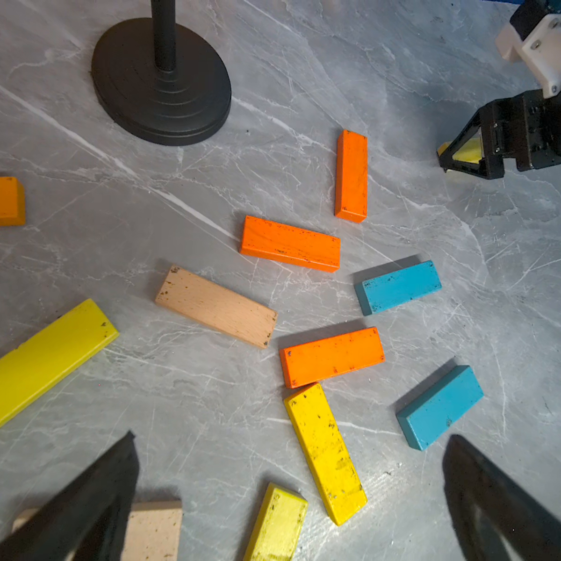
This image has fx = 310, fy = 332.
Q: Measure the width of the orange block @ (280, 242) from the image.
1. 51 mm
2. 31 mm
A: 2. 31 mm
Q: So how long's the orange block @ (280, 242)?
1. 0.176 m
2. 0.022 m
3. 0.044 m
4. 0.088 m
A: 4. 0.088 m
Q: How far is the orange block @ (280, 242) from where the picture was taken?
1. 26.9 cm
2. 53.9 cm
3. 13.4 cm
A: 1. 26.9 cm
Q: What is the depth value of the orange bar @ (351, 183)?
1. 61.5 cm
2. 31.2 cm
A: 2. 31.2 cm
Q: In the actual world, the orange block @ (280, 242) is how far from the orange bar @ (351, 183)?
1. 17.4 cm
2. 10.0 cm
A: 2. 10.0 cm
